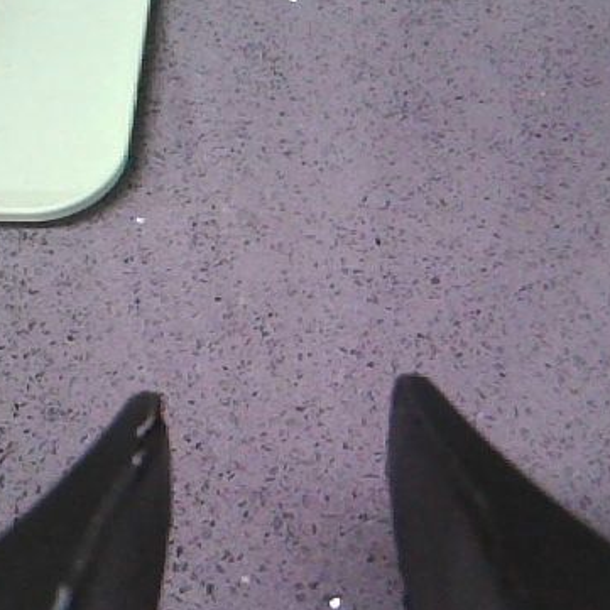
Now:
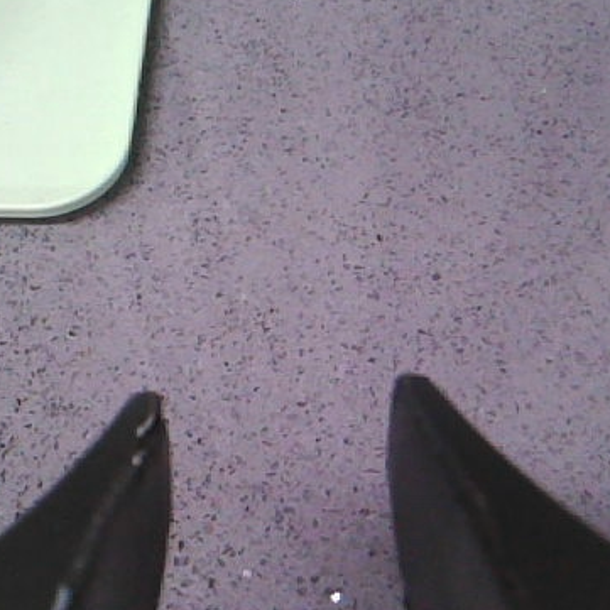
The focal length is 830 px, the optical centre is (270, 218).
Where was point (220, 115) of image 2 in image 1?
[218, 119]
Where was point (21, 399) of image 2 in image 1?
[19, 404]
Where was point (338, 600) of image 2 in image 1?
[337, 606]
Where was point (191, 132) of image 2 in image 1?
[190, 136]
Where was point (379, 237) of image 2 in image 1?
[378, 241]
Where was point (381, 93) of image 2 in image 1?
[379, 96]
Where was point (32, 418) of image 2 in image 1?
[31, 423]
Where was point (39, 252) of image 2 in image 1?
[38, 256]
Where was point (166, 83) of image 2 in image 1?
[164, 86]
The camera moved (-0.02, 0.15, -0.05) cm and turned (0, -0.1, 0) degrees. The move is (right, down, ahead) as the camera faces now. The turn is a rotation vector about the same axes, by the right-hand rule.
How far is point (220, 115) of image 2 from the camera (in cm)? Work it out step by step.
Match in image 1: (218, 119)
Lens distortion: small
With the camera's turn undone = (218, 119) rotated by (0, 0.1, 0) degrees = (219, 119)
Shift in y = 119 - 115 = 4 px, too small to triangulate
Estimated depth: about 36.3 cm
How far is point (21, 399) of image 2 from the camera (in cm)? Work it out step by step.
Match in image 1: (19, 404)
Lens distortion: small
With the camera's turn undone = (19, 404) rotated by (0, 0.1, 0) degrees = (21, 404)
Shift in y = 404 - 399 = 5 px, too small to triangulate
Estimated depth: about 29.0 cm
